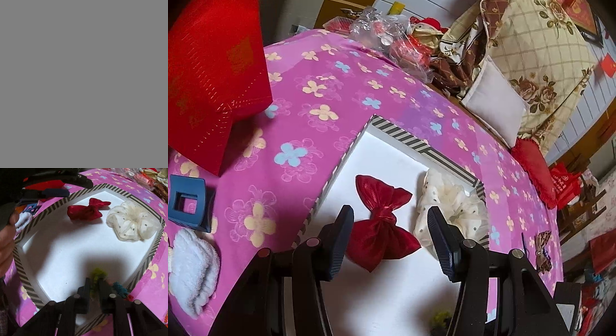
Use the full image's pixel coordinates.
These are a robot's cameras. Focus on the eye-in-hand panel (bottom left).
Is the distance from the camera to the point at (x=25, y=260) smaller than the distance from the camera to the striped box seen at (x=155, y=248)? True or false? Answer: false
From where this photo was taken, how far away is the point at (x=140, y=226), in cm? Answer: 11.8
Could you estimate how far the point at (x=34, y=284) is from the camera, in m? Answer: 0.121
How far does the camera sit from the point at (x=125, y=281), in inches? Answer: 4.6
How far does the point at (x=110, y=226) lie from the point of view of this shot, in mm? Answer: 156
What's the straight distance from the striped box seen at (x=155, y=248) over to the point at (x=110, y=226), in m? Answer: 0.101
